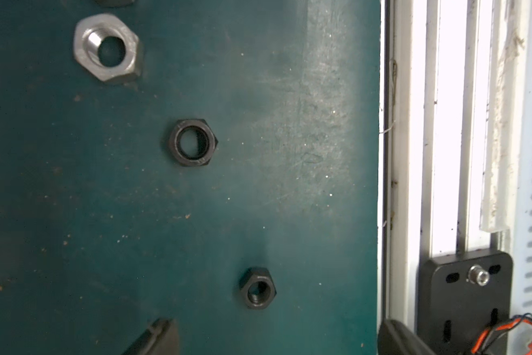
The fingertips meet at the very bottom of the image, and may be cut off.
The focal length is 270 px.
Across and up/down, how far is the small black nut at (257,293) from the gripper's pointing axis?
0.011 m left, 0.032 m down

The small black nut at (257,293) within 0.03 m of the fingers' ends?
no

